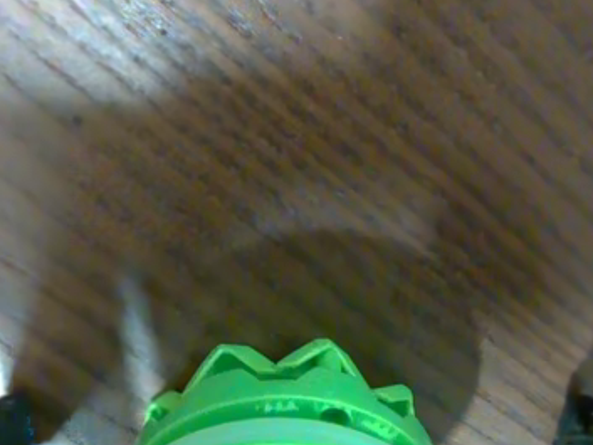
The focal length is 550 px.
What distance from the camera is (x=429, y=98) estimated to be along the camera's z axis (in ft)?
0.242

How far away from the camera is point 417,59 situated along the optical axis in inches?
2.83

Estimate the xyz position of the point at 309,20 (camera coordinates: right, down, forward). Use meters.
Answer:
(0.002, -0.026, 0.070)

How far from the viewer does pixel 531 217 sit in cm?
8.1

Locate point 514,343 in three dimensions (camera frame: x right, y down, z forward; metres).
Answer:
(0.036, 0.020, 0.090)

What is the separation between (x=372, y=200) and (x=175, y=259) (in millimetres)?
31

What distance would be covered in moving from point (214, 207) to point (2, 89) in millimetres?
32

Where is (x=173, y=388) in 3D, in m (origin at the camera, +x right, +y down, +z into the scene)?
(-0.021, 0.028, 0.092)

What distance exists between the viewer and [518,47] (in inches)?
2.82

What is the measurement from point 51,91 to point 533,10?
6.3 cm

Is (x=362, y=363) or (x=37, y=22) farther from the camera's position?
(x=362, y=363)

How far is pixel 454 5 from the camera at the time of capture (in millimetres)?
69

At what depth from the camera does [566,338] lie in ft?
0.296

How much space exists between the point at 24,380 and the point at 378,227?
65mm

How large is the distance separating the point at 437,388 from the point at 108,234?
6.0cm

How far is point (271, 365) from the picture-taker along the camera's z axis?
85 millimetres

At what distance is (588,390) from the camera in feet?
0.311

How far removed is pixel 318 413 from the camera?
2.88 inches

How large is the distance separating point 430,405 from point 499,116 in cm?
5.1
